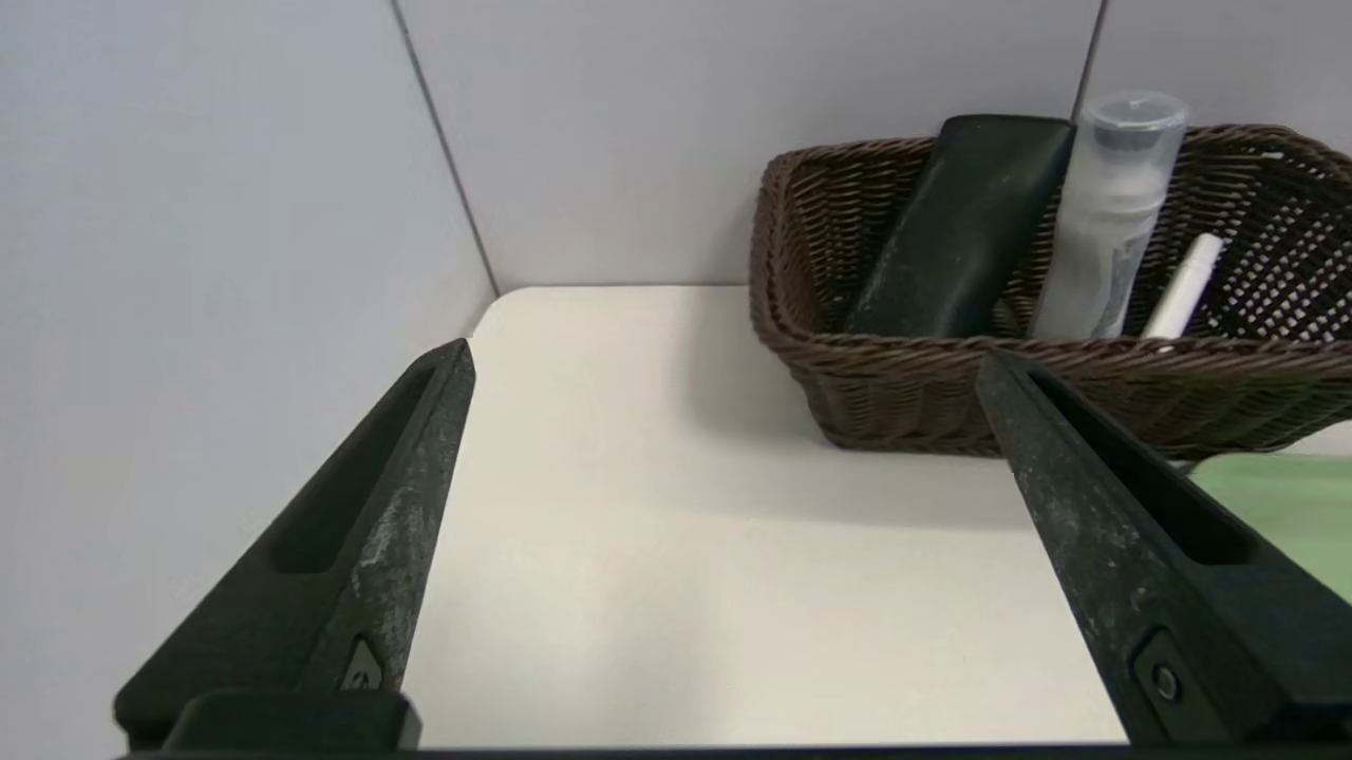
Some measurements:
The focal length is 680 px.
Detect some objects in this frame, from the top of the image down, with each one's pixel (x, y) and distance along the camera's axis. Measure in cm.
1. clear plastic bottle: [1127, 145], 27.9 cm
2. black case: [978, 204], 35.7 cm
3. white marker: [1171, 317], 35.6 cm
4. brown wicker basket: [1264, 360], 25.6 cm

